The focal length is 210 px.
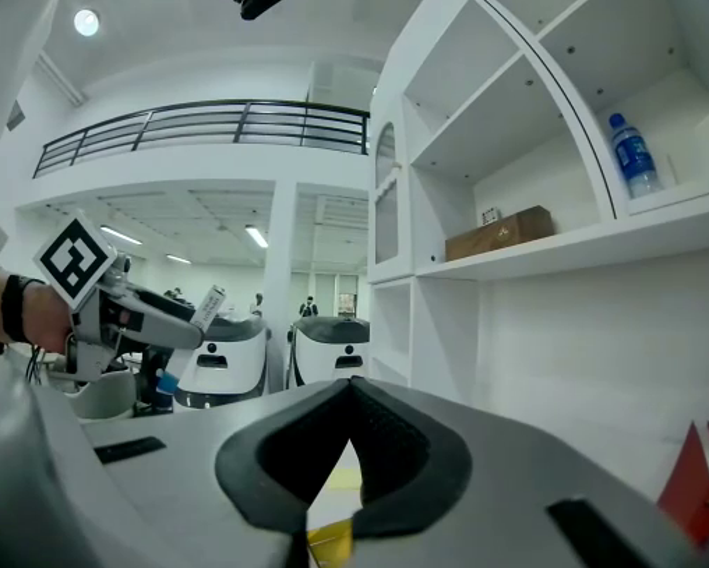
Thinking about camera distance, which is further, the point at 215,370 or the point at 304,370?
the point at 304,370

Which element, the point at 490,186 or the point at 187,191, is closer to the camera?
the point at 490,186

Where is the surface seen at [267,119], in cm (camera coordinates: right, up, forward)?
(-114.3, 212.8, 216.0)

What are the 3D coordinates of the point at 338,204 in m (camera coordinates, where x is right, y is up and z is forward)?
(-0.214, 1.054, 2.659)

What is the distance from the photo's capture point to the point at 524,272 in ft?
1.29

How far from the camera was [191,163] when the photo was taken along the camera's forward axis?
1.78 metres

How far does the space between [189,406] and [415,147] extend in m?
1.58

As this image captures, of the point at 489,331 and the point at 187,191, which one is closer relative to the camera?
the point at 489,331

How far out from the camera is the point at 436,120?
59.7 cm

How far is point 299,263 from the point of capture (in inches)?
162.60

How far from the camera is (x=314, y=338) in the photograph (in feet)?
3.95

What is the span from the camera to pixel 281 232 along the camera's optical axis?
190.2 centimetres

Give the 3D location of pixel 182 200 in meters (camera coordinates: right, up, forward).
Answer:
(-2.478, 1.167, 2.373)

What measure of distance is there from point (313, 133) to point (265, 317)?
7.556 feet

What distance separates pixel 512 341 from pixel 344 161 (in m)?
2.30

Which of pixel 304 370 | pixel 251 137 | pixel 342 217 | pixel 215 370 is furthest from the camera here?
pixel 342 217

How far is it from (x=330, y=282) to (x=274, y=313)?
247.0cm

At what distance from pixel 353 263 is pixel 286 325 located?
2.55 metres

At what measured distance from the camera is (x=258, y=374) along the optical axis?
1.14m

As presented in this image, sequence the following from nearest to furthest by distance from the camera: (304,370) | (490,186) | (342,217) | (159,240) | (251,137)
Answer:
(490,186) < (304,370) < (251,137) < (342,217) < (159,240)

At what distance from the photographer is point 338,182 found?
81.99 inches

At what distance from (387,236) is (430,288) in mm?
239

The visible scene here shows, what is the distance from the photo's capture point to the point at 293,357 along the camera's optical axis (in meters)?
1.31
